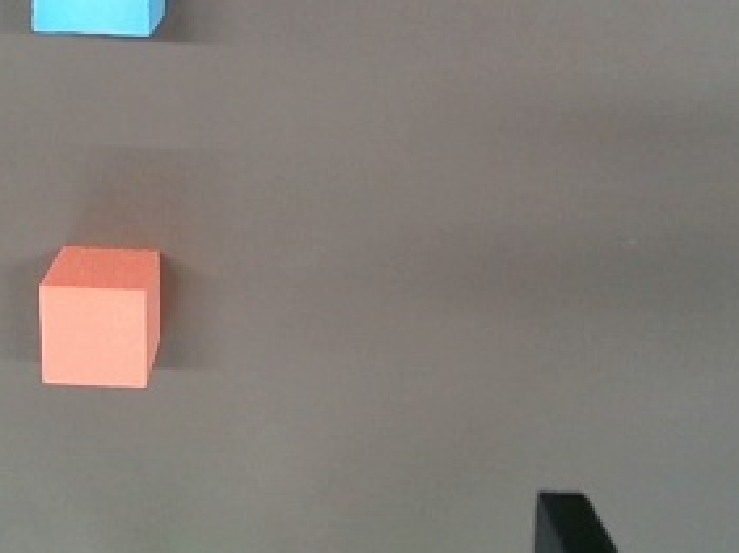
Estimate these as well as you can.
<question>Tell me the distance between the camera and the point at [237, 389]. (Unit: cm) Leave out the unit.</question>
<answer>66.7</answer>
<question>Please tell me the depth of the point at [370, 328] as seen from the camera. (Unit: cm) Leave out the unit.</question>
<answer>65.6</answer>
<question>Find the difference in distance from the camera, the point at [328, 507] versus the point at [189, 58]. (Unit: cm) Leave out the unit.</question>
<answer>13.3</answer>
<question>What's the camera depth reading for the point at [428, 218] in cm? Leave out the unit.</question>
<answer>62.7</answer>
<question>Camera-to-point at [27, 360] range in cm? Leave out the unit.</question>
<answer>64.9</answer>
<question>What distance separates the point at [441, 478] from the camera in cm? Leave out the unit.</question>
<answer>70.6</answer>
